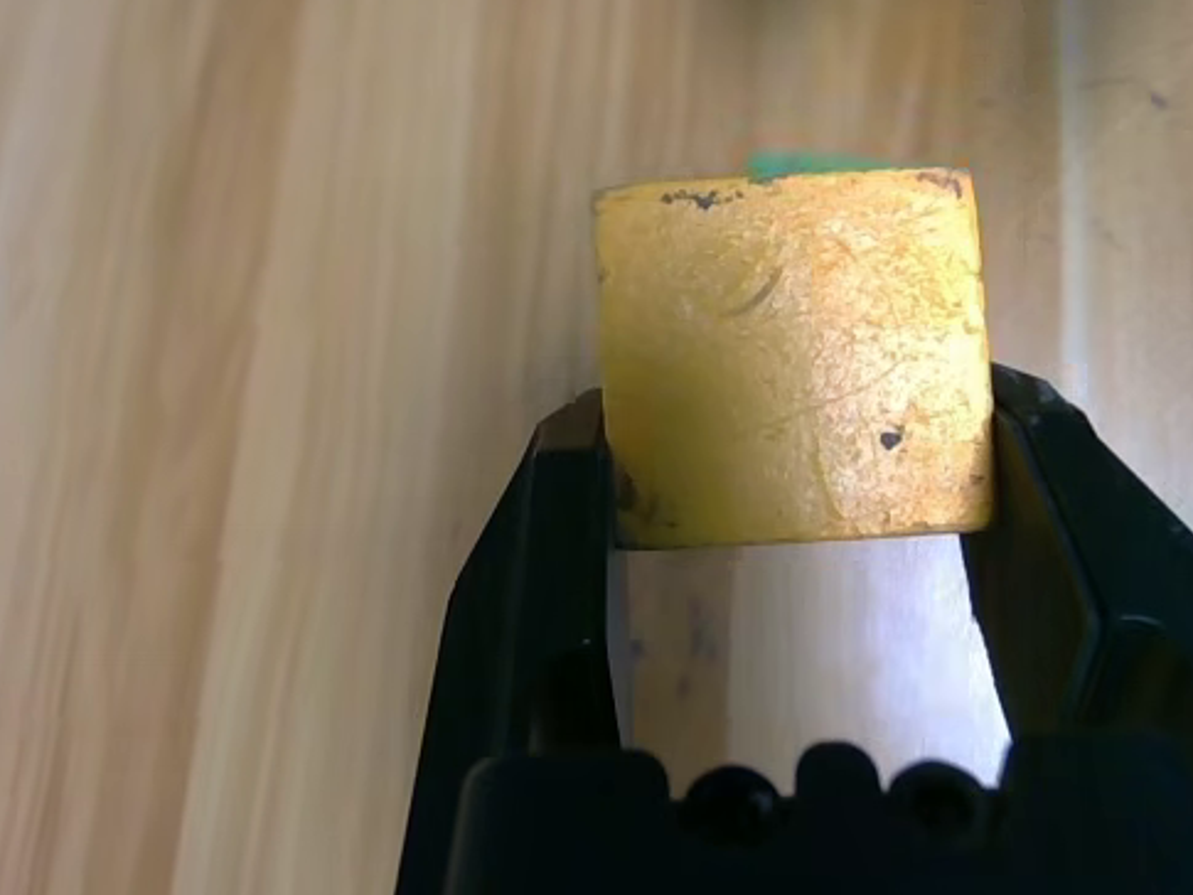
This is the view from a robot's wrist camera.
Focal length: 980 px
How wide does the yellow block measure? It measures about 1.7 inches.
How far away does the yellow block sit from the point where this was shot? Roughly 4.2 inches.
